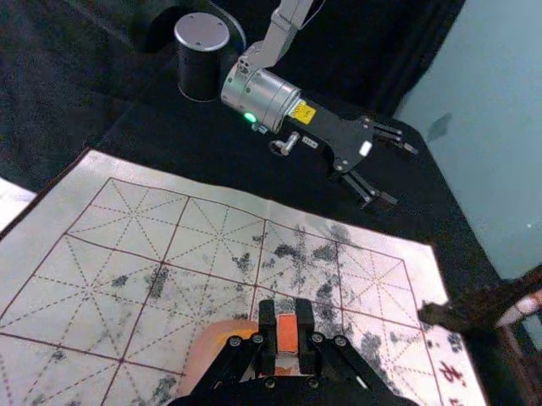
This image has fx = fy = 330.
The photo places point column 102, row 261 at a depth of 32.0 cm.
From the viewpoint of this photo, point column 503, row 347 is 32.4 cm away.
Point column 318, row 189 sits 50.7 cm from the camera.
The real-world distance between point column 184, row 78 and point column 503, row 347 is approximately 43.6 cm.
